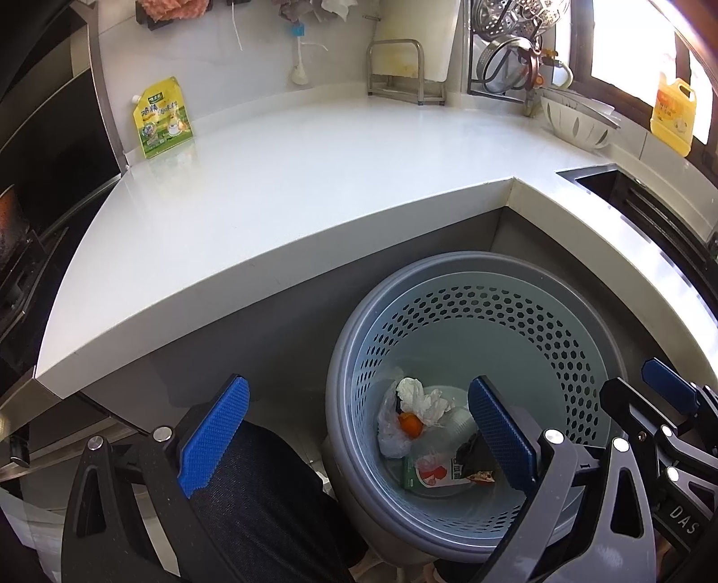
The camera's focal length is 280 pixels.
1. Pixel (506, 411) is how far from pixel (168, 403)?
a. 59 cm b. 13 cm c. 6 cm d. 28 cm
d. 28 cm
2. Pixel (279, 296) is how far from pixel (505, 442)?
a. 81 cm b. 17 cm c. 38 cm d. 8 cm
b. 17 cm
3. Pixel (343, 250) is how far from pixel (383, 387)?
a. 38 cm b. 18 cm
b. 18 cm
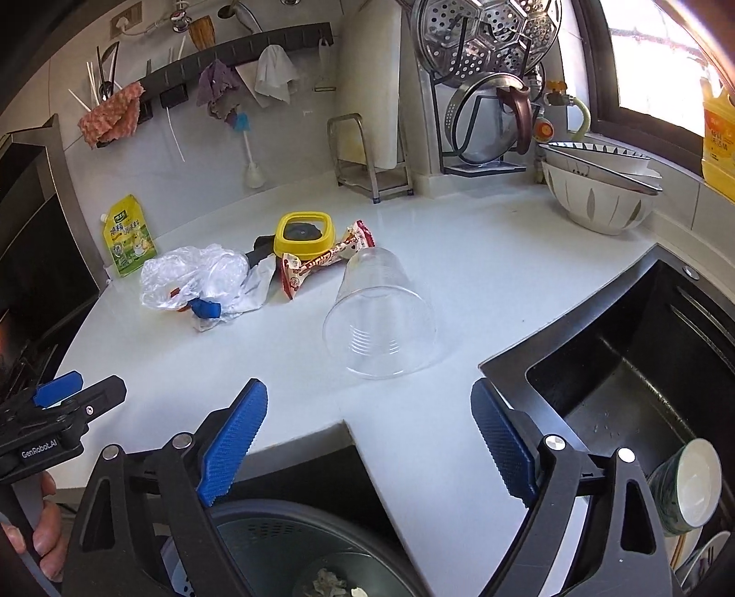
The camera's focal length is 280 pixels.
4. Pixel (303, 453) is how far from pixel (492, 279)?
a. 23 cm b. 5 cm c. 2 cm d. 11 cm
a. 23 cm
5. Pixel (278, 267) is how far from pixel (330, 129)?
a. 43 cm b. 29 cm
a. 43 cm
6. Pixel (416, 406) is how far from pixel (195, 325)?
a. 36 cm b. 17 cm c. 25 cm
c. 25 cm
